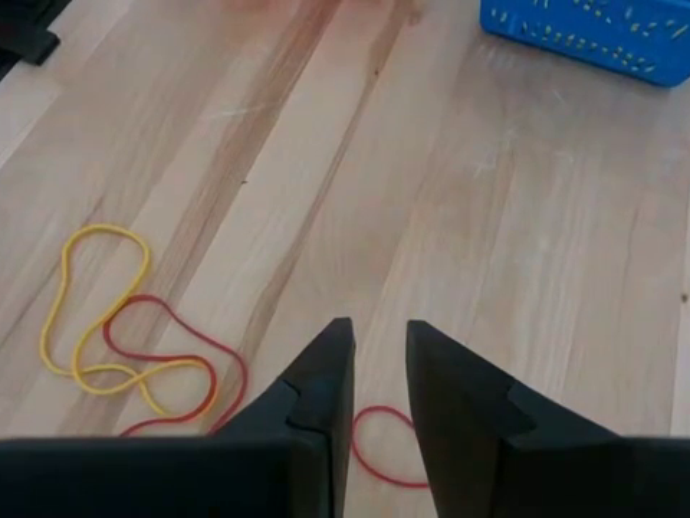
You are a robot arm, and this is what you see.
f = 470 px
the blue basket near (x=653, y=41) distance (gripper tips) ... 0.261 meters
